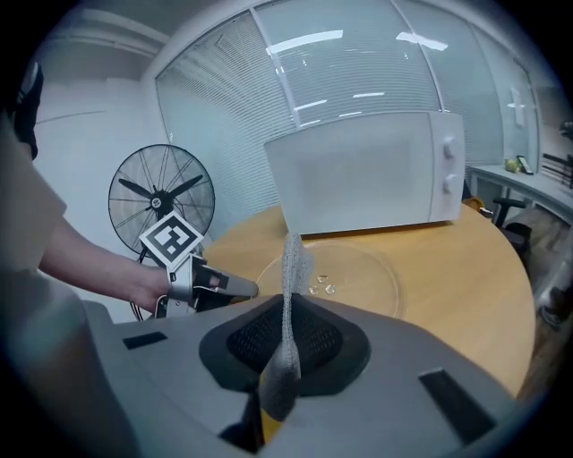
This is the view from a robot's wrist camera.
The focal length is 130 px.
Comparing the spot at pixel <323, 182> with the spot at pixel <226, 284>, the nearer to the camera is the spot at pixel <226, 284>.
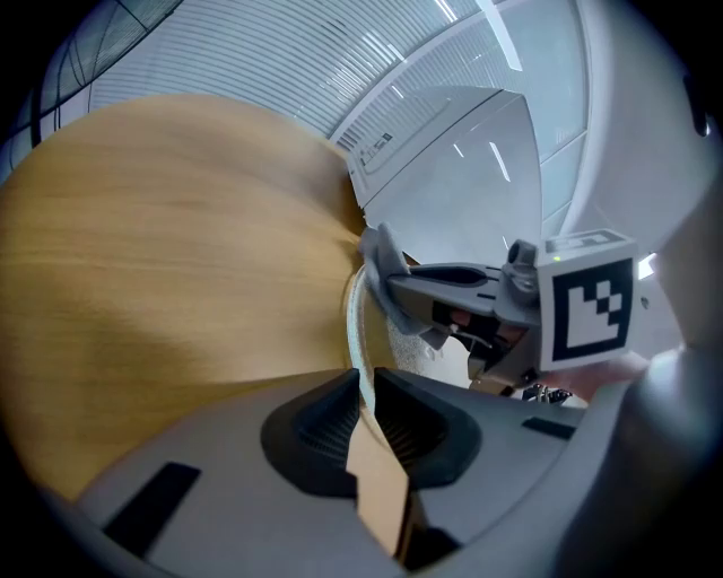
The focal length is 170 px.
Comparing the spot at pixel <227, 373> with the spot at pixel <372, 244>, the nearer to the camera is the spot at pixel <227, 373>.
